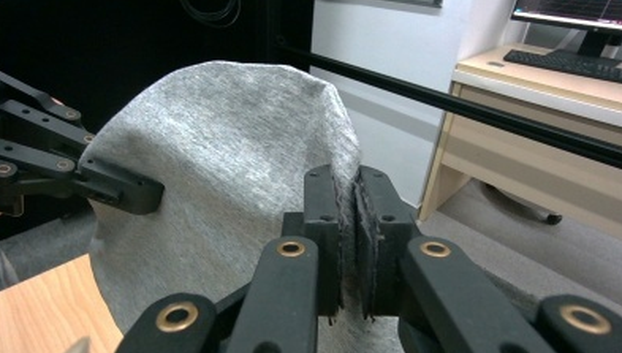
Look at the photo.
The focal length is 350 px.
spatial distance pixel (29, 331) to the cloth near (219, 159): 492 mm
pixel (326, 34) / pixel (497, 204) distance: 1181 mm
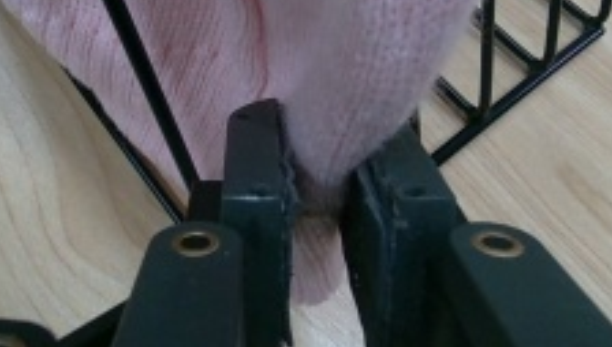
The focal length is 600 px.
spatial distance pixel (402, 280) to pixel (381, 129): 21 mm
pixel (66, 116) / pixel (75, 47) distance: 24 mm
